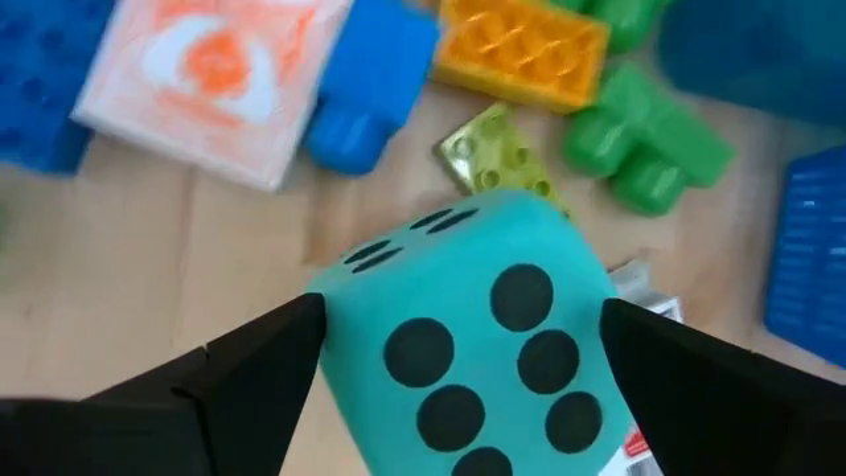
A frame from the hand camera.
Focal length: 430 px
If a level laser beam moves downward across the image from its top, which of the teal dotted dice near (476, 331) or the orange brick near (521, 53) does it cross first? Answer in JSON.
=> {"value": "the orange brick"}
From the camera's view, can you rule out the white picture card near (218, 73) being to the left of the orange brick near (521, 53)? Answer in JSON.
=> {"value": "no"}
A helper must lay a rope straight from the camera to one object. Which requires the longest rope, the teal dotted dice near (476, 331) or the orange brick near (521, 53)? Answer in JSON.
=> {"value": "the orange brick"}
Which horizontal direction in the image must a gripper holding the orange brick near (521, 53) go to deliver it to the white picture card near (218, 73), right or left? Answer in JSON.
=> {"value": "left"}
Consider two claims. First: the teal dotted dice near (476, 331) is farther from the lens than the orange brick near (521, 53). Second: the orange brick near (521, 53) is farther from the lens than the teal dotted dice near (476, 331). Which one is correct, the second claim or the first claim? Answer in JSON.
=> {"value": "the second claim"}
